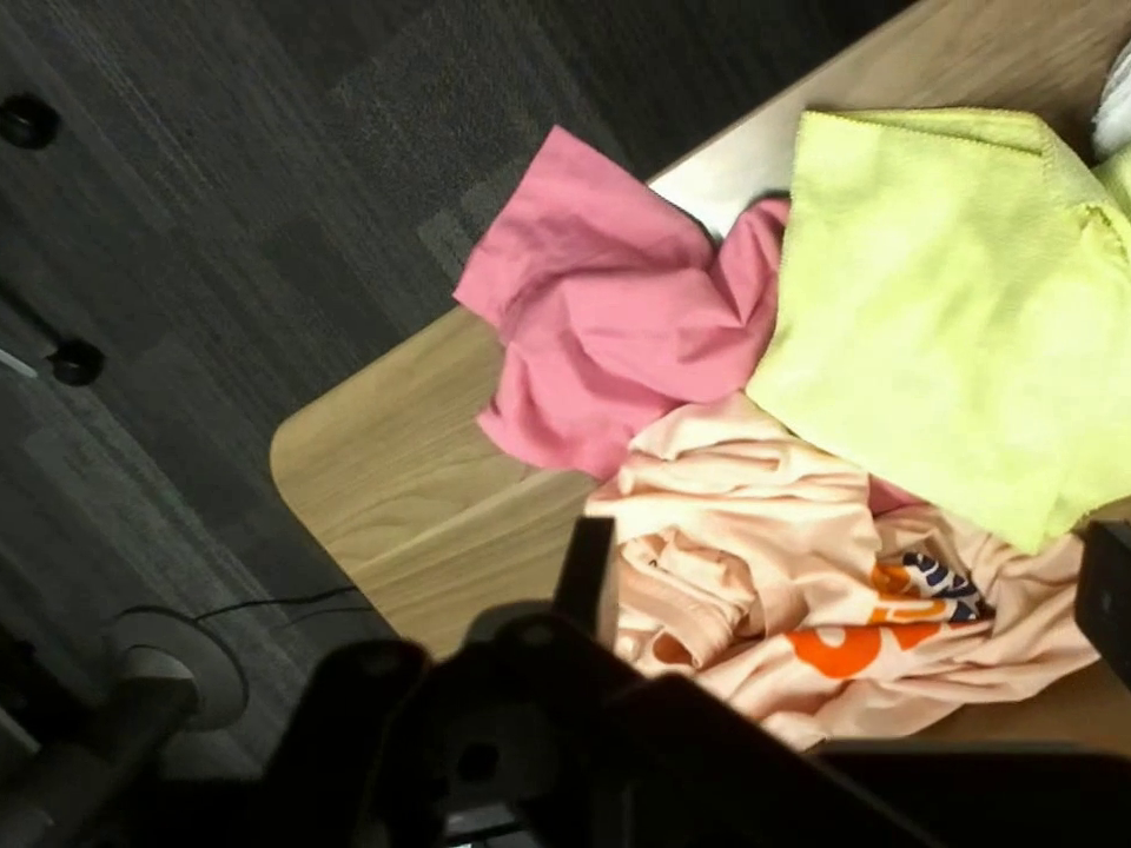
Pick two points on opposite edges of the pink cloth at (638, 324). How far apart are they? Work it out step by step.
Real size ≈ 16.6 cm
Endpoints: (464, 270), (758, 362)
Size in the image = √((758 - 464)² + (362 - 270)²) = 308 px
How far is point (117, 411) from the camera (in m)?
1.575
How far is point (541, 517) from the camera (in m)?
0.540
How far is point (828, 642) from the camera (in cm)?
45.1
